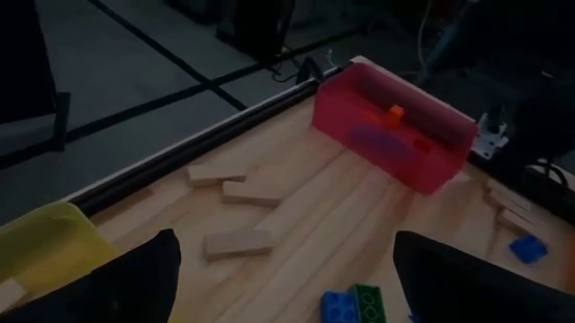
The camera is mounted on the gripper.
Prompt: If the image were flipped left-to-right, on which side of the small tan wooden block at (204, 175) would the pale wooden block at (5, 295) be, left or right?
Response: Right.

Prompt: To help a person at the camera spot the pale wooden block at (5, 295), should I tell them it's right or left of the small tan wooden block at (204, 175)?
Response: Left.

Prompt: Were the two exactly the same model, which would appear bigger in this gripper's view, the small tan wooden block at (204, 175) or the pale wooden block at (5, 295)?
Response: The pale wooden block.

